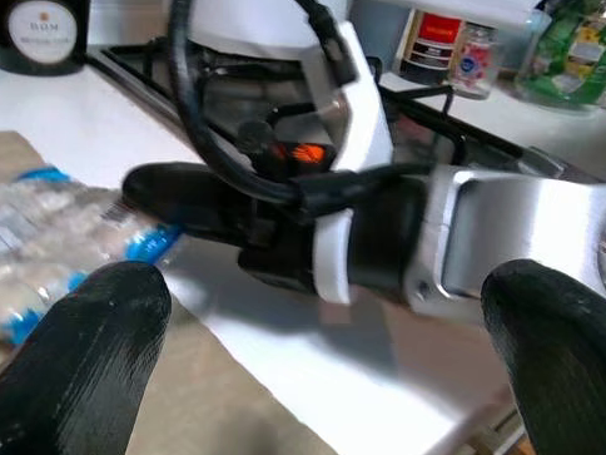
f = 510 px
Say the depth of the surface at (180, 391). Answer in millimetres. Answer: The depth is 189mm.
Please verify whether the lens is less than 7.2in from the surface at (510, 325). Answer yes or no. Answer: yes
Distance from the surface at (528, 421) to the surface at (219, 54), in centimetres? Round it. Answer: Best guess: 47cm.
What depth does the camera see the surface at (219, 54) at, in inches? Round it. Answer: It's 19in away.
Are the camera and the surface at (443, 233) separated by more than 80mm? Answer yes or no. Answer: yes
